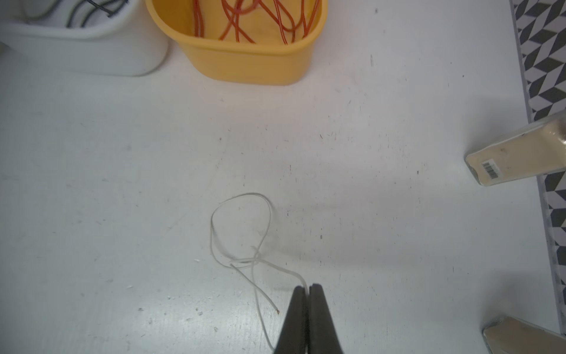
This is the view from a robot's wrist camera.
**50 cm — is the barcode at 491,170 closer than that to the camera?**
yes

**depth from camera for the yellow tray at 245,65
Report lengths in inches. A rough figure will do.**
around 8 in

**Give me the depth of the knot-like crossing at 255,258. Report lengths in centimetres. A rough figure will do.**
around 21 cm

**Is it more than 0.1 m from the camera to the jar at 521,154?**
yes

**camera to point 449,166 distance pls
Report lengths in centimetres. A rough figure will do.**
around 24 cm

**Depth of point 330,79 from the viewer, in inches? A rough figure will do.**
around 11 in

